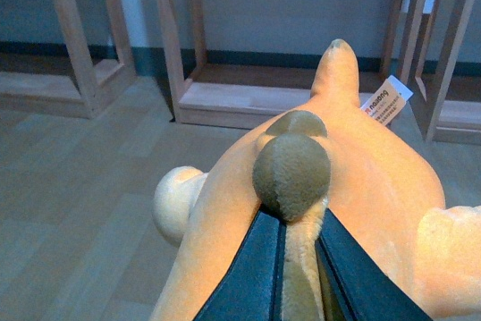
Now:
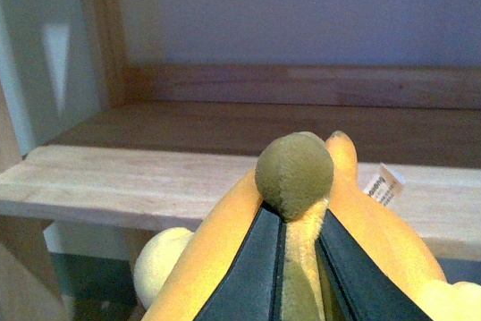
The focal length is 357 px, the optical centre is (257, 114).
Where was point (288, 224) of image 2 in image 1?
moved
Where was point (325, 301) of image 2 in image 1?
on the gripper
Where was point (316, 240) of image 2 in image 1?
on the gripper
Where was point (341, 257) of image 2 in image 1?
on the gripper
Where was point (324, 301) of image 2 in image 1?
on the gripper
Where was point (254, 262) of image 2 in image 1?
on the gripper
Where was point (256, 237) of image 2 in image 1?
on the gripper
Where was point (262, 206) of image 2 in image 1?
on the gripper
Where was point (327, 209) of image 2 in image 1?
on the gripper
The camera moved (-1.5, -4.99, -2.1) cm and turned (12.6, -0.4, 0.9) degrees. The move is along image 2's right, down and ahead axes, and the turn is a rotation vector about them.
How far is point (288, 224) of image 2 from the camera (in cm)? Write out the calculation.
Same point in image 1: it moved, so can't triangulate
Estimated depth ≈ 8.4 cm
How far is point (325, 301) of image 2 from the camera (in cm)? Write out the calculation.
Same point in image 1: it moves with the camera, so can't triangulate
Estimated depth ≈ 7.3 cm
